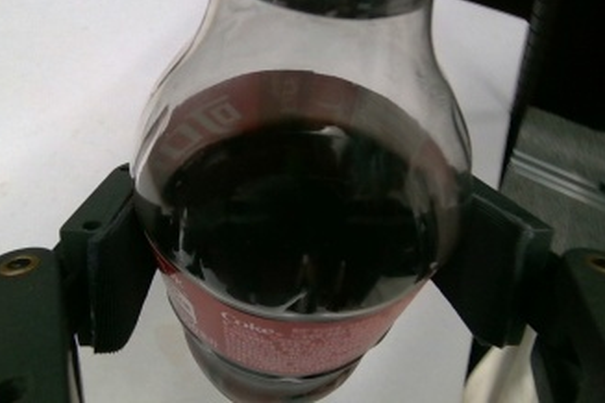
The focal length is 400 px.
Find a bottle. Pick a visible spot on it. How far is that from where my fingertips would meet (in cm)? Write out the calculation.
Where the fingertips would meet: at (293, 188), depth ≈ 11.2 cm
Bottle: at (302, 165), depth ≈ 6.5 cm
Forward = object depth − fingertip depth = 6.5 − 11.2 = -4.7 cm
Right of the fingertips ≈ -0.3 cm
Down from the fingertips ≈ -0.5 cm
Distance = √(forward² + right² + down²) = √((-4.7)² + (-0.3)² + (-0.5)²) = 4.7 cm
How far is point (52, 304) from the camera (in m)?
0.062
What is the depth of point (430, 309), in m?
0.221
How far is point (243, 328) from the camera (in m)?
0.078
